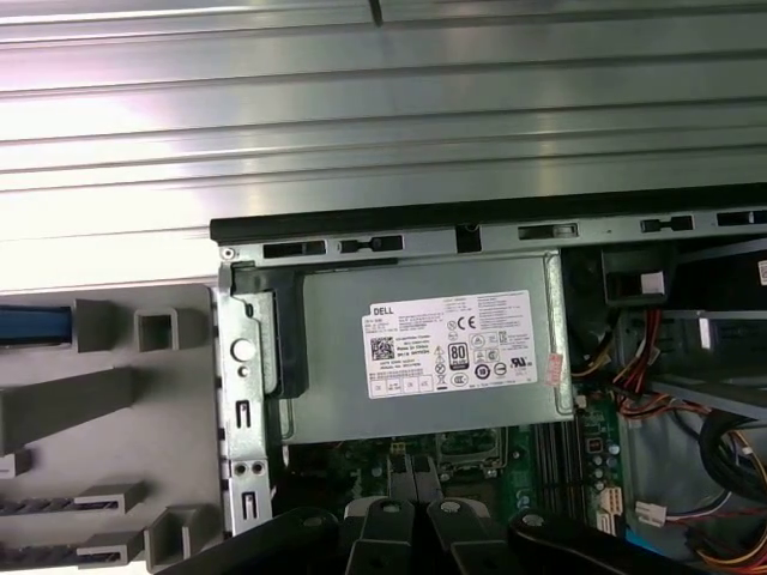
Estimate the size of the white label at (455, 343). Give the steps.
Actual size ~ 7.7 cm
Endpoints: (365, 352), (532, 336)
Size in the image = sqrt((532 - 365)**2 + (352 - 336)**2) = 168 px
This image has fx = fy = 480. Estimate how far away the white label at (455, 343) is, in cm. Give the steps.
Distance = focal length * actual size / size in the image = 480 * 7.7 / 168 = 22.0 cm
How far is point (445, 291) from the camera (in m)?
0.216
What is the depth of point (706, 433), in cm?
31.6
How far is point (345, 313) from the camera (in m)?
0.215
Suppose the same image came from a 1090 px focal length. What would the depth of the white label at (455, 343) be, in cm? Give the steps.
Distance = focal length * actual size / size in the image = 1090 * 7.7 / 168 = 50.0 cm
